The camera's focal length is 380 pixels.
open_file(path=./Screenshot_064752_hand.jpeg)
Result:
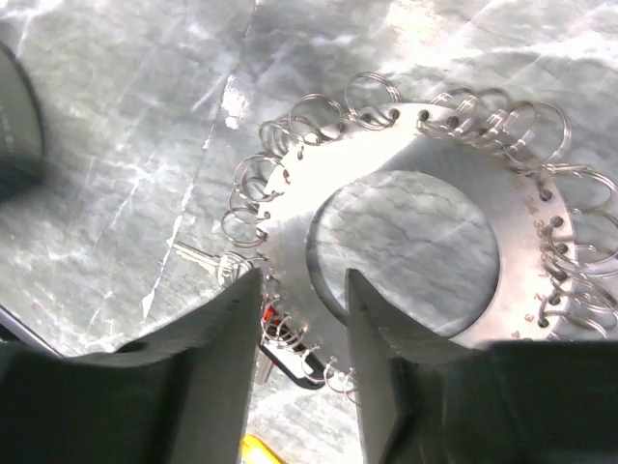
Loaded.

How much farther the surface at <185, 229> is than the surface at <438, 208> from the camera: fifty-five millimetres.
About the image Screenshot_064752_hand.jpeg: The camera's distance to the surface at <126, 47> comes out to one hundred ninety-one millimetres.
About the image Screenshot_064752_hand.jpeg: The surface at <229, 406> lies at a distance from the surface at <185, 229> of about one hundred forty-two millimetres.
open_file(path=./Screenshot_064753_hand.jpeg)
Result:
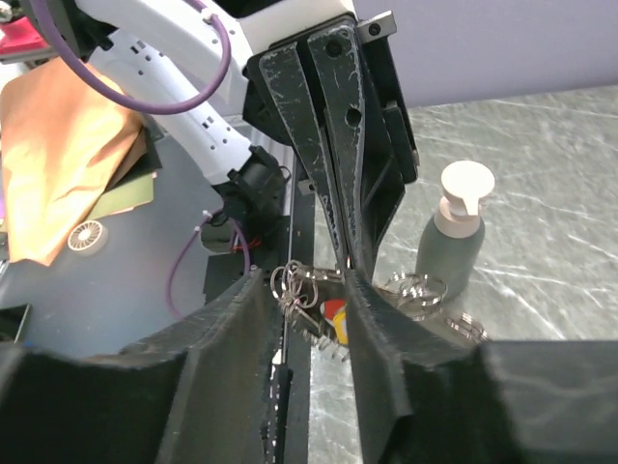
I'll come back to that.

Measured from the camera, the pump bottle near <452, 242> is four hundred one millimetres away.
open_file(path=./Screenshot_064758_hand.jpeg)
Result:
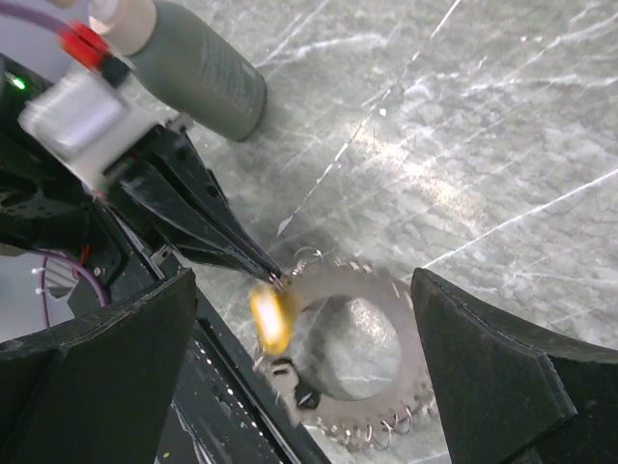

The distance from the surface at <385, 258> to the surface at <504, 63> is one hundred eighty-three millimetres.
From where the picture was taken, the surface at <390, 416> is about two hundred ninety-five millimetres away.
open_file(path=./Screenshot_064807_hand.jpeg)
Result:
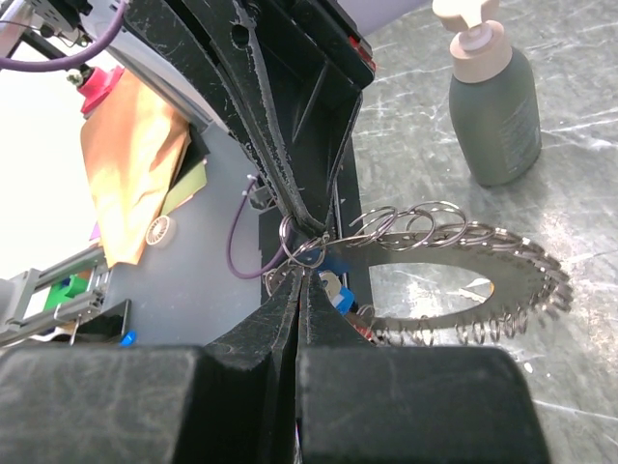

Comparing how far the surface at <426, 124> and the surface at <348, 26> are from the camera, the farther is the surface at <426, 124>.
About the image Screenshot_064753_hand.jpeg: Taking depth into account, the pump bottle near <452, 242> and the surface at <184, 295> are three hundred eighty-seven millimetres apart.
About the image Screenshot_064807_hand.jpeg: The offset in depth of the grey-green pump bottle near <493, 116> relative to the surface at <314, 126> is one hundred sixty-two millimetres.
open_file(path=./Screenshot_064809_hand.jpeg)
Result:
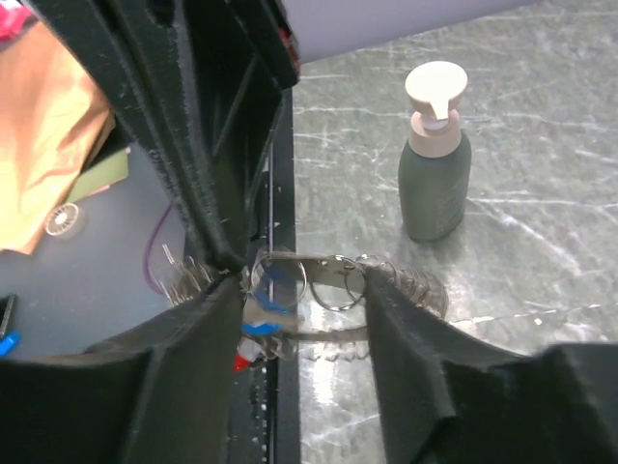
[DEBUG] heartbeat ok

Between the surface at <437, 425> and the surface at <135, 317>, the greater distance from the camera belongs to the surface at <135, 317>.
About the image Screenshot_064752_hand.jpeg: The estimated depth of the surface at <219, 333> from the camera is eighty-five millimetres.
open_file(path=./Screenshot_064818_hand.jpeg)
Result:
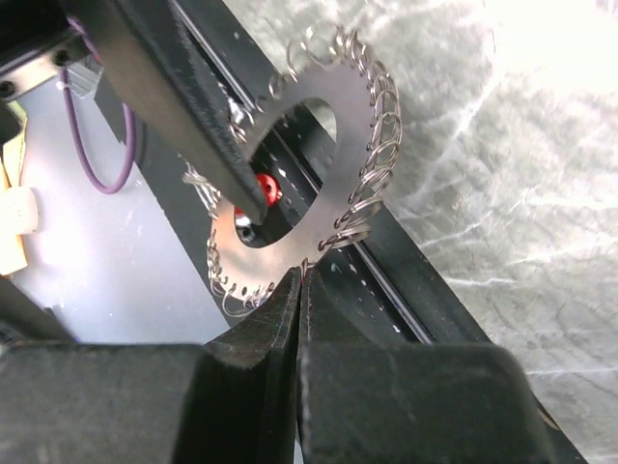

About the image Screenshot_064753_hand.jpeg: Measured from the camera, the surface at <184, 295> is five hundred sixty-six millimetres away.
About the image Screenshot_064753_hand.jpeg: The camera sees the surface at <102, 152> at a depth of seven hundred twenty-nine millimetres.
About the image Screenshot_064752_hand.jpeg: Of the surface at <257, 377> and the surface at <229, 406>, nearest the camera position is the surface at <229, 406>.
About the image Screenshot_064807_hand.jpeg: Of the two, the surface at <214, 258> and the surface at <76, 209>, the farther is the surface at <76, 209>.
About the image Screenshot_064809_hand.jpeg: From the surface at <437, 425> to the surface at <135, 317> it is five hundred twenty-five millimetres.
